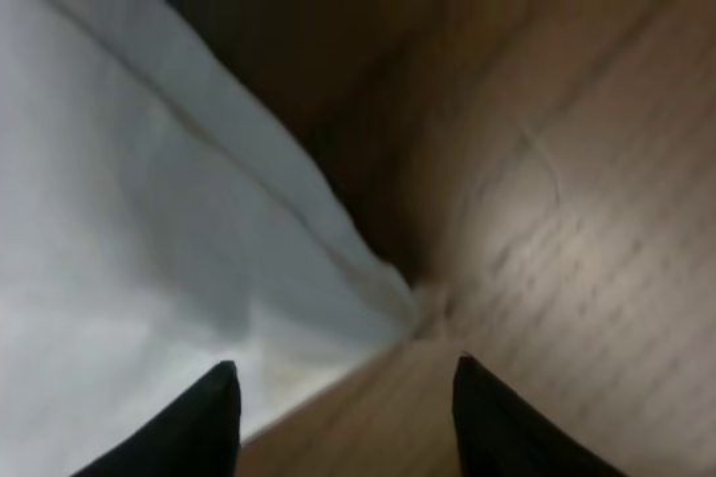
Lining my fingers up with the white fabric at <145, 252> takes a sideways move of 2 inches left.
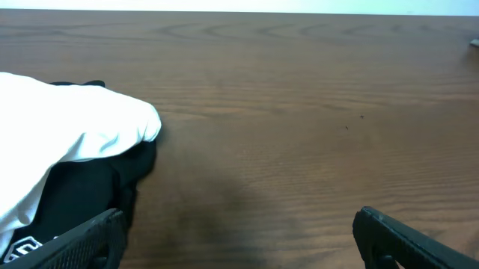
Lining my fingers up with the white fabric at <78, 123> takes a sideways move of 5 inches left.
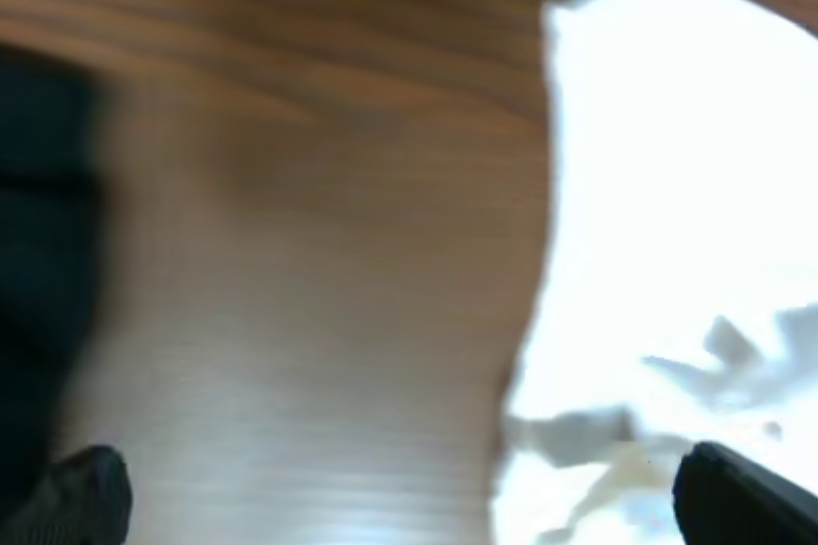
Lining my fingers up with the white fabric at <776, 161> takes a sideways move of 6 inches right.
